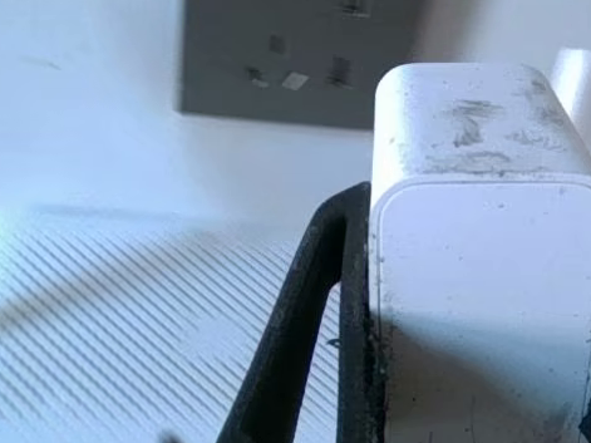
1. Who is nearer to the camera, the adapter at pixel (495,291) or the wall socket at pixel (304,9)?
adapter
